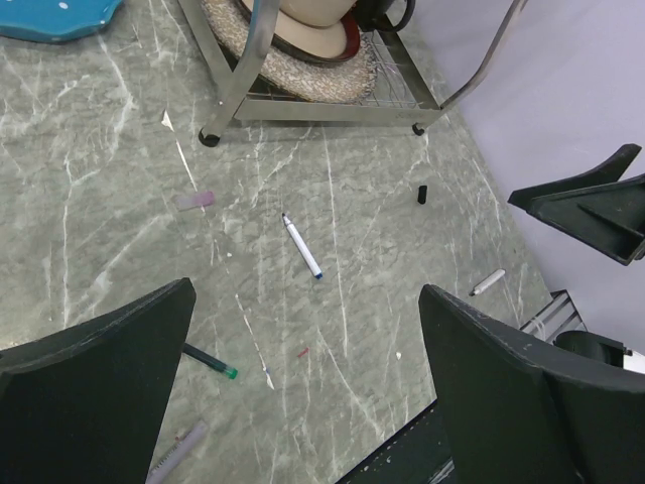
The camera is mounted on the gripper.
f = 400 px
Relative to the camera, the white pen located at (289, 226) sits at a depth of 0.47 m.
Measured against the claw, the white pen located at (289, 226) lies left.
